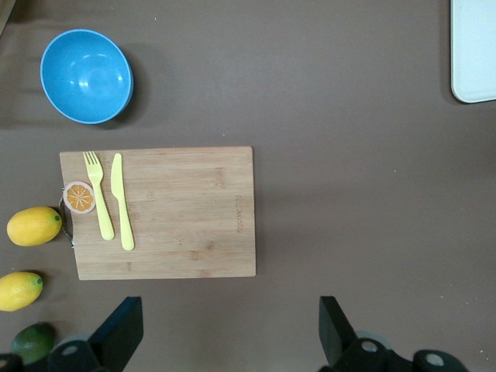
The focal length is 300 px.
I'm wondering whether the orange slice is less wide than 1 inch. no
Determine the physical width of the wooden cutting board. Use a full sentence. The physical width of the wooden cutting board comes out to 12.8 inches.
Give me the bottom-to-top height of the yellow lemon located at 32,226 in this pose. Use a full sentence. In this pose, the height of the yellow lemon located at 32,226 is 2.2 inches.
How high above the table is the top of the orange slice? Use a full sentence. The top of the orange slice is 0.7 inches above the table.
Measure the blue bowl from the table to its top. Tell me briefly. The blue bowl rises 2.2 inches from the table.
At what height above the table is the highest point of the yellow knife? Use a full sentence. The top of the yellow knife is 0.7 inches above the table.
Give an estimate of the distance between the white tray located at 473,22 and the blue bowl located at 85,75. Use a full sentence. The distance separating the white tray located at 473,22 and the blue bowl located at 85,75 is roughly 25.0 inches.
